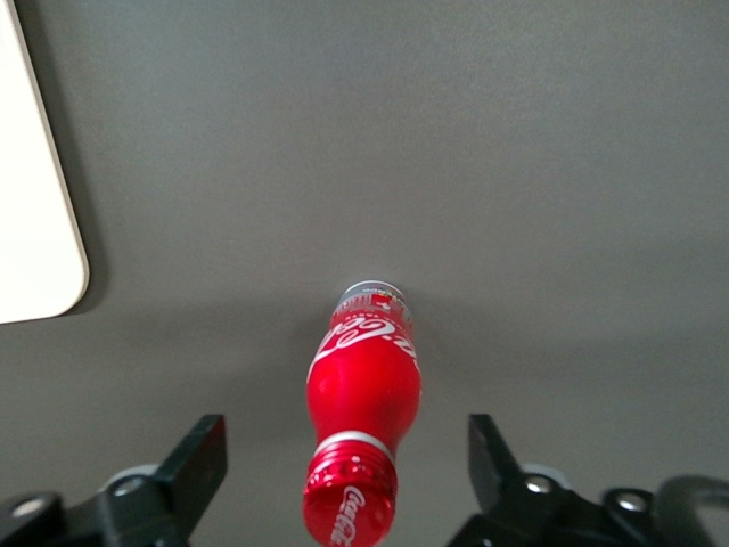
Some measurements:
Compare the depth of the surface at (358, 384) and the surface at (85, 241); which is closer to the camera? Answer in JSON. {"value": "surface at (358, 384)"}
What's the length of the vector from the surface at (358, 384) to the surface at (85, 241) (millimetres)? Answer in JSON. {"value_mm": 232}
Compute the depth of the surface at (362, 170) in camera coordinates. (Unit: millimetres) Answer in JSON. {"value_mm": 282}
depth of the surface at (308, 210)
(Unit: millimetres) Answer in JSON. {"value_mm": 288}
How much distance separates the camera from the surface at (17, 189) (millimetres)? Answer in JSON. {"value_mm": 284}
